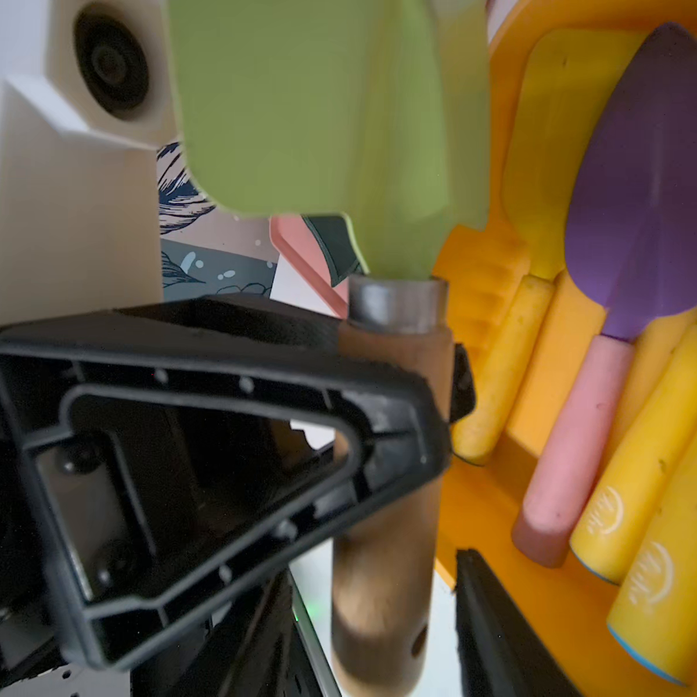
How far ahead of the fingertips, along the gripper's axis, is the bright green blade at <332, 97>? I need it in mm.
8 mm
